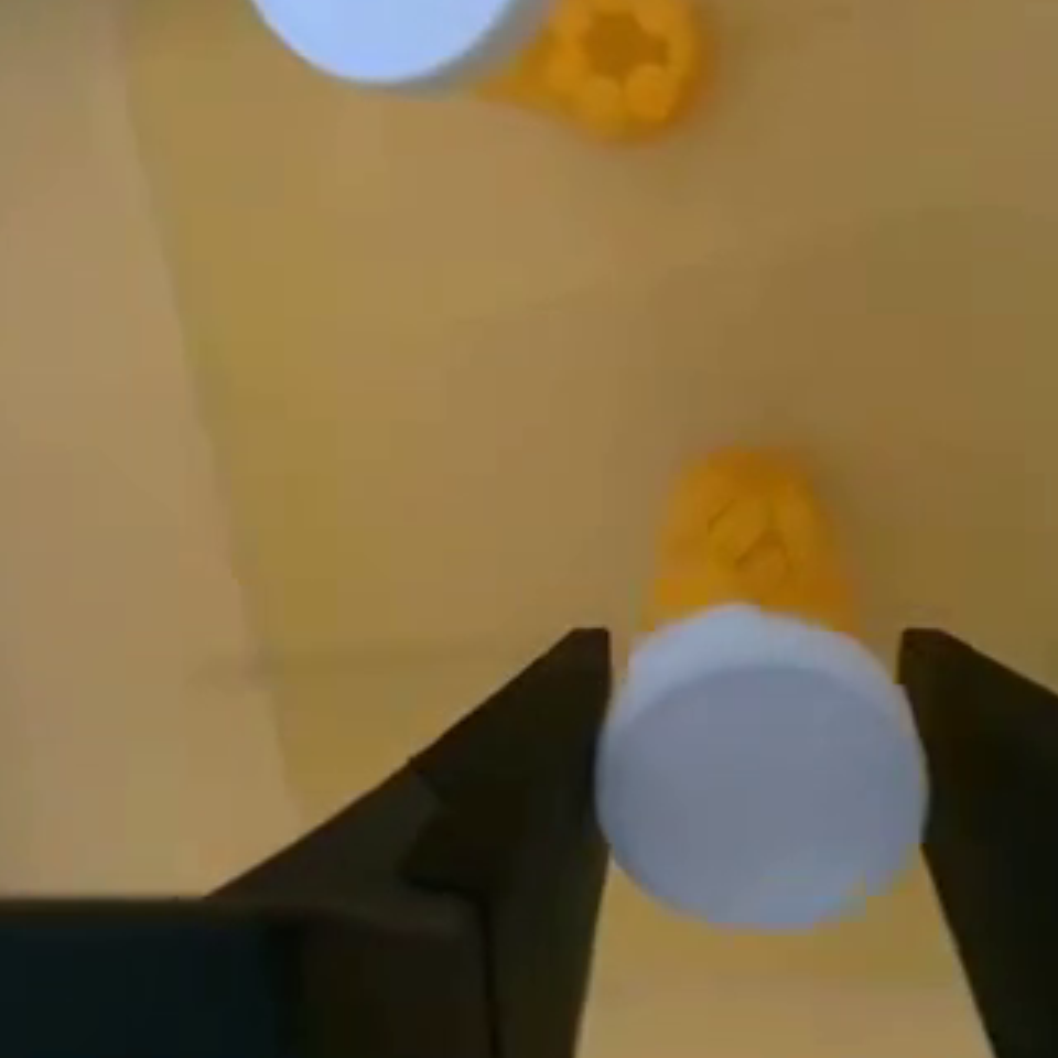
Q1. Please check if the round white cap at [762, 762]'s width goes beyond 6 cm.
A1. No.

